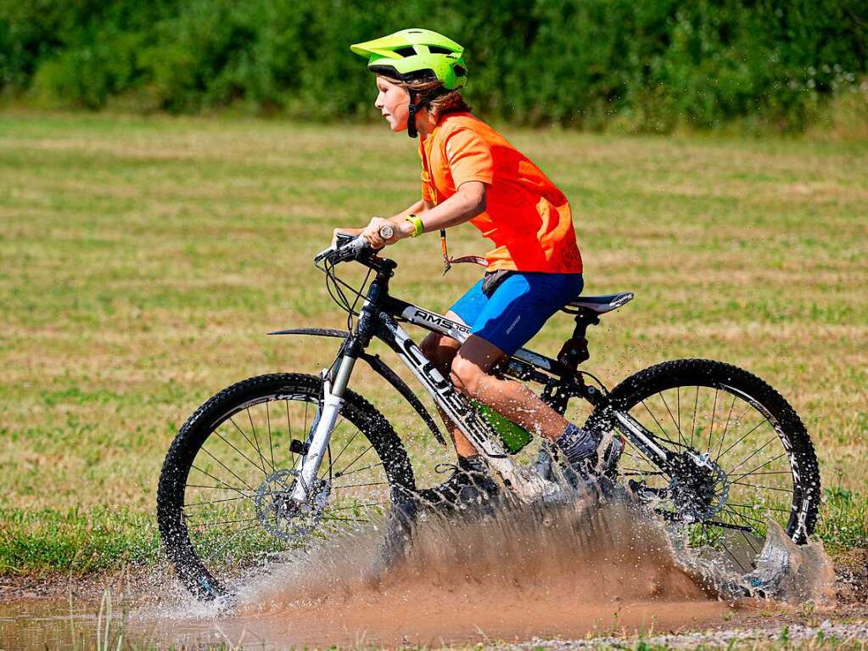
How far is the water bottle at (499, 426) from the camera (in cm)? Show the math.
Opposite edges: (473, 400), (517, 453)
Physical size ≈ 26.0 cm
Apparent size = √((517 - 473)² + (453 - 400)²) = 69 px
Focal length ≈ 2940 px
Depth = focal length · physical size / apparent size = 2940 · 26.0 / 69 = 1107.8 cm
